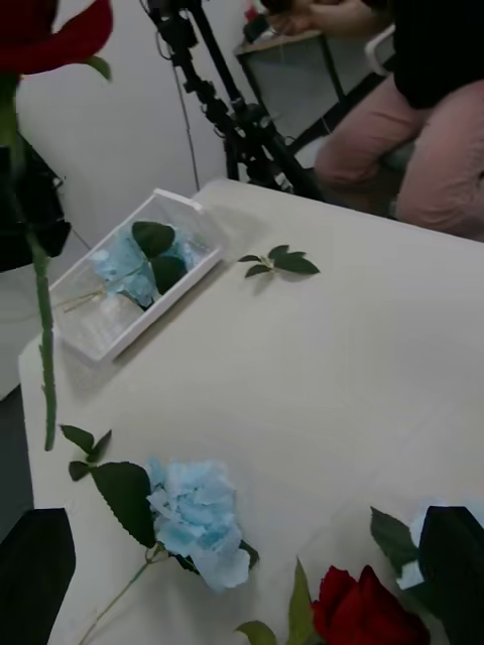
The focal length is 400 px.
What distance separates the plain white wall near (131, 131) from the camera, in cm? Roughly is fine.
about 217 centimeters
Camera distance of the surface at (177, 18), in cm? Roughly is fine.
about 85 centimeters
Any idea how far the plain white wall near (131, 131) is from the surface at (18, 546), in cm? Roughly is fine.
about 243 centimeters
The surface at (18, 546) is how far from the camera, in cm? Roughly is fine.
about 8 centimeters
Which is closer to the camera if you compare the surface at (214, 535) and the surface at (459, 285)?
the surface at (214, 535)
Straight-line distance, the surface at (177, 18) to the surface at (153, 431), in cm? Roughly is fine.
about 87 centimeters
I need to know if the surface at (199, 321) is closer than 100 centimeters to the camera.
yes
